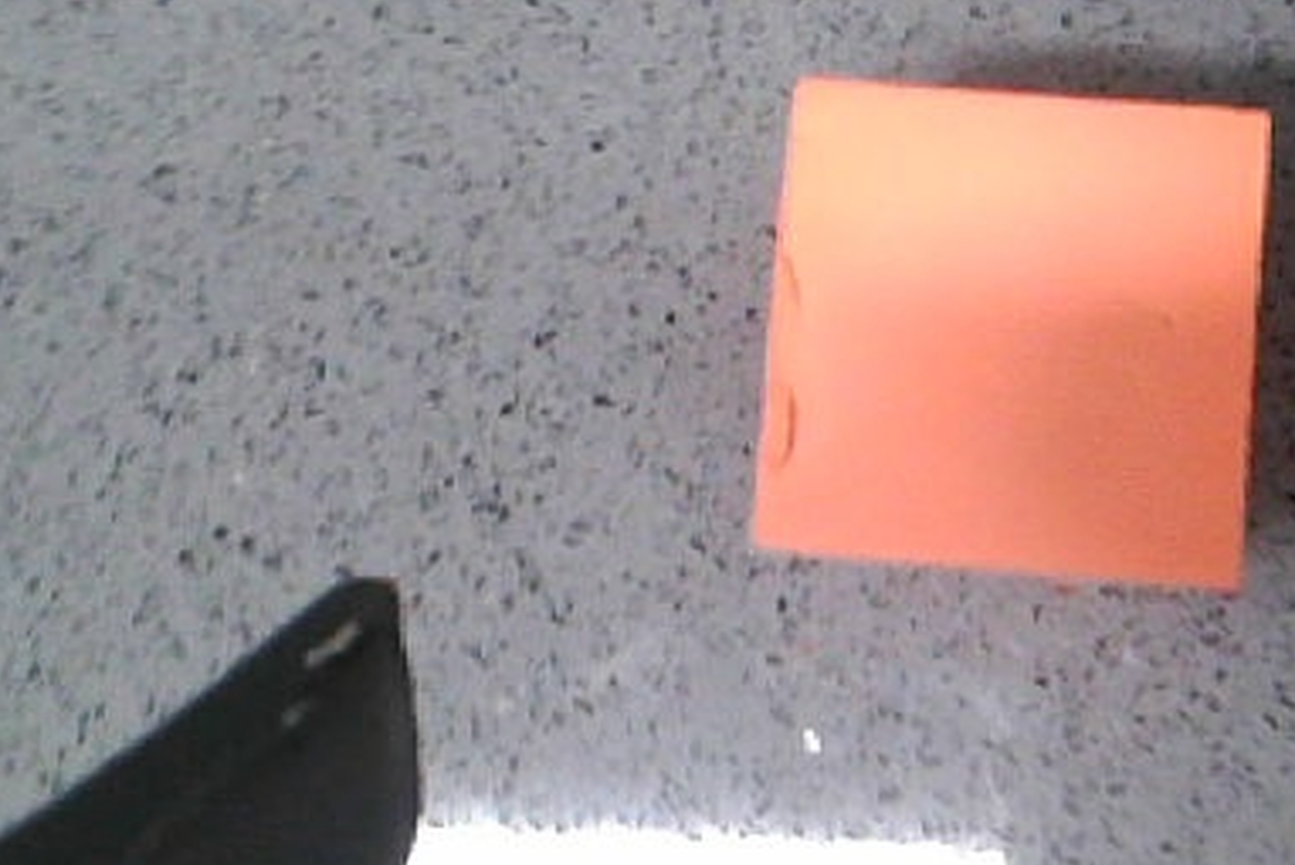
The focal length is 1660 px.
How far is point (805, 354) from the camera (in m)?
0.211
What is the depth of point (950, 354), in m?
0.209
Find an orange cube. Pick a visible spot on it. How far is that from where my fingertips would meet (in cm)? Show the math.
Where the fingertips would meet: at (937, 697), depth: about 11.7 cm
Orange cube: at (1015, 303), depth: about 21.0 cm
Forward = object depth - fingertip depth = 21.0 - 11.7 = 9.3 cm
Right of the fingertips: about 1.2 cm
Down from the fingertips: about -2.4 cm
Straight-line distance = sqrt(forward^2 + right^2 + down^2) = sqrt(9.3^2 + 1.2^2 + (-2.4)^2) = 9.7 cm
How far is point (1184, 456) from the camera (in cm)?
20.5
